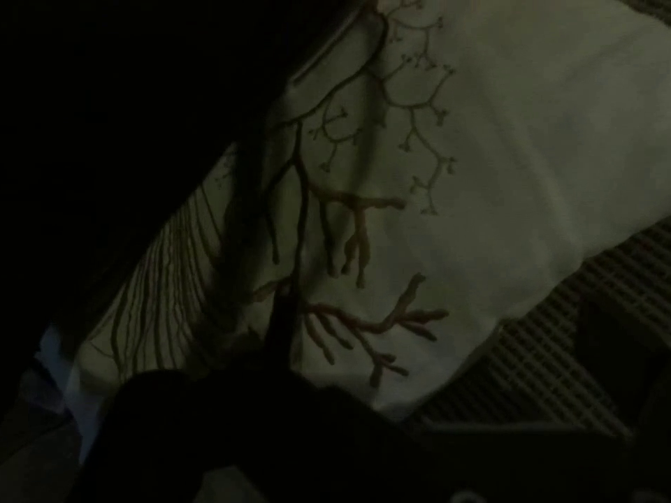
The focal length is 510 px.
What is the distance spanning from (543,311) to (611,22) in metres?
0.113

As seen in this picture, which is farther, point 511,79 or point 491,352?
point 491,352

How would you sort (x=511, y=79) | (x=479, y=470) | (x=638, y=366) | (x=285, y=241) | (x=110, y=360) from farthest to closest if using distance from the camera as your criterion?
(x=110, y=360)
(x=285, y=241)
(x=511, y=79)
(x=638, y=366)
(x=479, y=470)

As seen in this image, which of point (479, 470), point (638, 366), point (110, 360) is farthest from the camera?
point (110, 360)

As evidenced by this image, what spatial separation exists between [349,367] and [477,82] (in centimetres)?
11.9

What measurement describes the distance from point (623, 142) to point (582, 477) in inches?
4.96

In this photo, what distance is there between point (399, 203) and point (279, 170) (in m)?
0.058

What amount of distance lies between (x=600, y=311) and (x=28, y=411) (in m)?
0.502

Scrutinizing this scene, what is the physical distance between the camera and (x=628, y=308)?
0.198m

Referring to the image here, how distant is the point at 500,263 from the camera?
18.0 centimetres

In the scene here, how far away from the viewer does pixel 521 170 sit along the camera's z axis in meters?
0.177

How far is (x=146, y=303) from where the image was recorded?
0.866 feet

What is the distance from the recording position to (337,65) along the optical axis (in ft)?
0.697

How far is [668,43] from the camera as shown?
0.567 feet

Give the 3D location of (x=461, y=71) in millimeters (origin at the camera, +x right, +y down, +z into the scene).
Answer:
(46, -66, 188)

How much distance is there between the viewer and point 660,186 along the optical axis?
0.170m

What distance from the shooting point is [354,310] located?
7.75 inches

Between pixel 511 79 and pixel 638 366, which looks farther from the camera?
pixel 511 79

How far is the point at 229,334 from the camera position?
0.227 m

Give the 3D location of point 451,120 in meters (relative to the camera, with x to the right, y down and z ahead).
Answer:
(0.042, -0.047, 0.185)

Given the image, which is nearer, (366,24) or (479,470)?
(479,470)

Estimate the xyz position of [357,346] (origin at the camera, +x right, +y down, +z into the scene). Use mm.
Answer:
(9, 37, 202)

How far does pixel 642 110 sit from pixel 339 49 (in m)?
0.116
